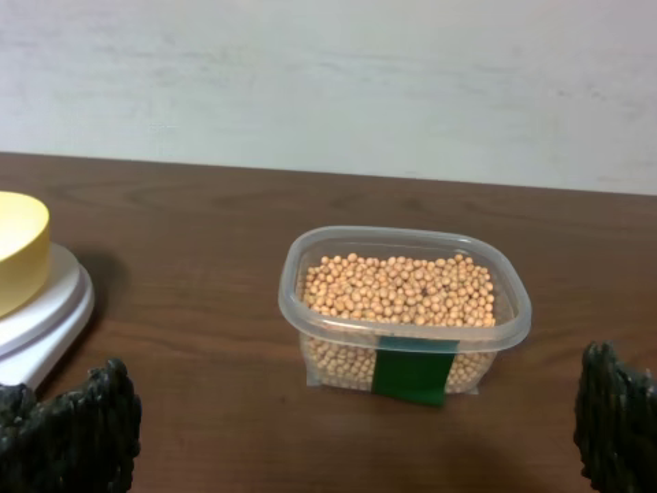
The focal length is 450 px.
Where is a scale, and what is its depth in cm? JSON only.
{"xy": [8, 351], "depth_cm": 27.3}
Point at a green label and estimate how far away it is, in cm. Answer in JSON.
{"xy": [409, 378], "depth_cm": 28.2}
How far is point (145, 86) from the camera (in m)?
0.557
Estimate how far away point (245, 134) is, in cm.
59.3
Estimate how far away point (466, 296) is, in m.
0.310
